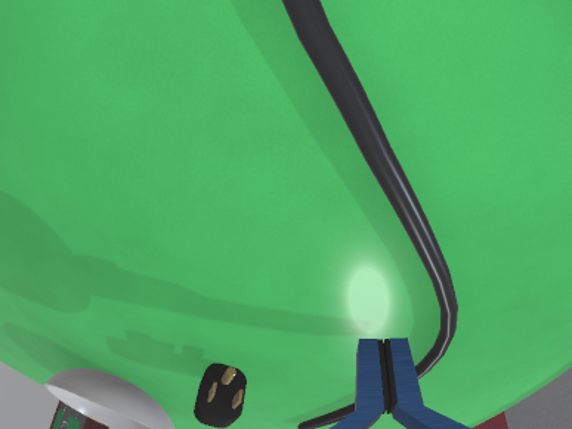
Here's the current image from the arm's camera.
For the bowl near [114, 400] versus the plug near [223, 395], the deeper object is the bowl.
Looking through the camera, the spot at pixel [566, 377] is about 31.2 cm away.
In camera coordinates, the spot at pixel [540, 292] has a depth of 9.8 cm.
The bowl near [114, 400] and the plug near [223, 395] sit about 9.7 cm from each other.
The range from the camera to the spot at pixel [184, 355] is 15.5 cm.
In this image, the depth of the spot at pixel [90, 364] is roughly 20.1 cm.
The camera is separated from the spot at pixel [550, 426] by 30.1 cm.
